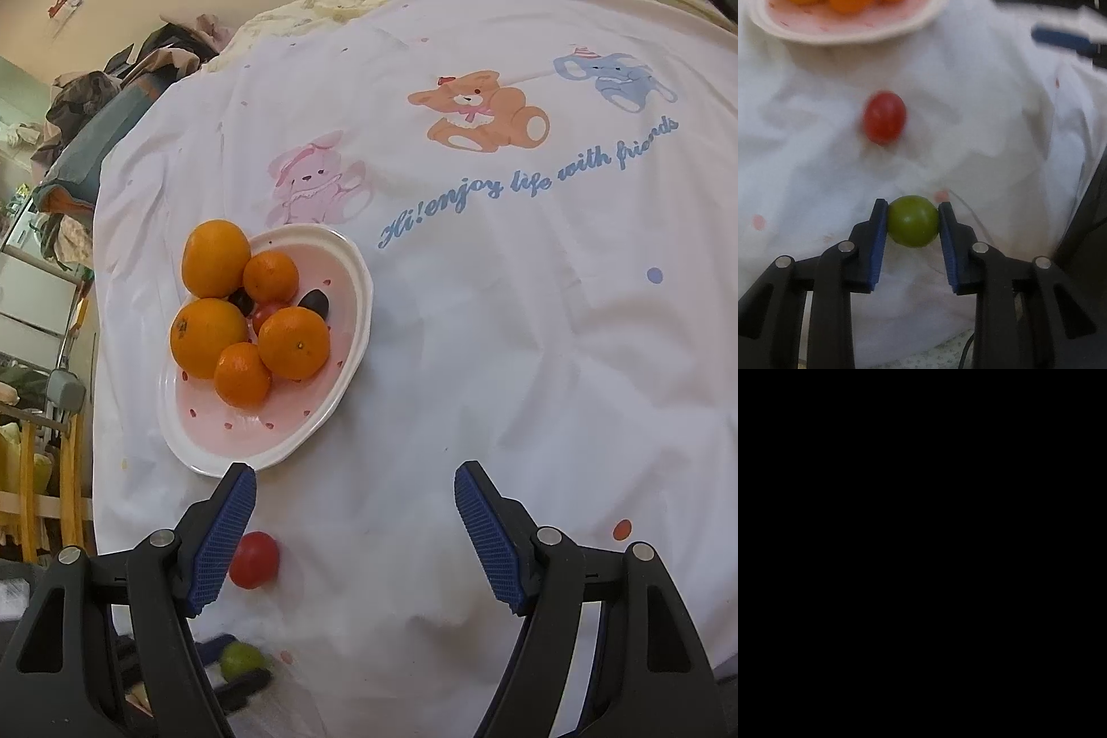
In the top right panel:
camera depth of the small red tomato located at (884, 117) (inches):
5
